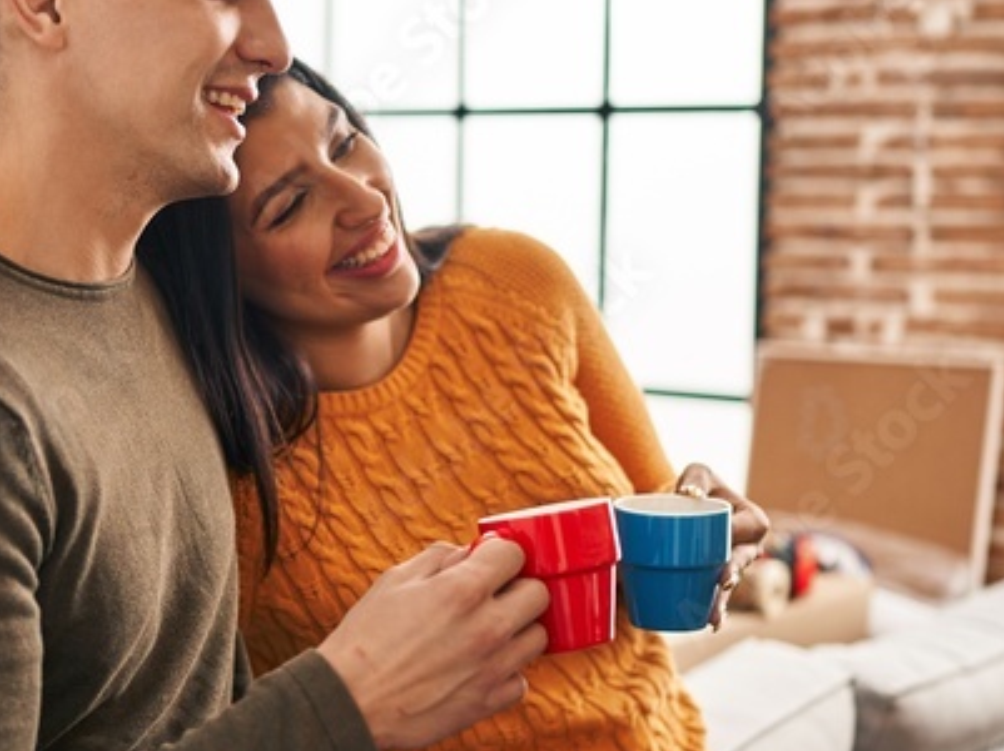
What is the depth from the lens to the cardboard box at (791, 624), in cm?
312.7
